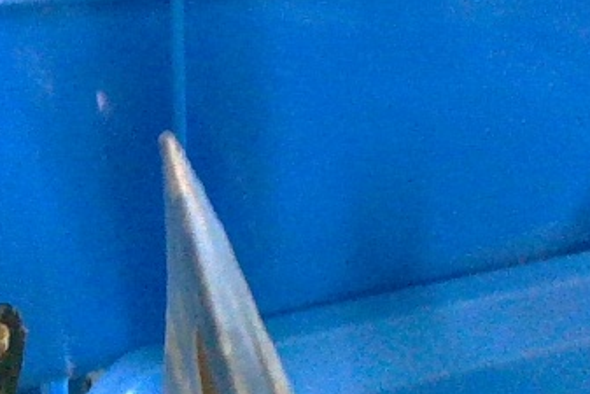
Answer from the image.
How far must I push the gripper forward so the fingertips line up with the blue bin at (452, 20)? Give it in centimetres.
Roughly 13 centimeters
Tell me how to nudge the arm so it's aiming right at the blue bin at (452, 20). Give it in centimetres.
5 centimeters to the right, 0 centimeters up
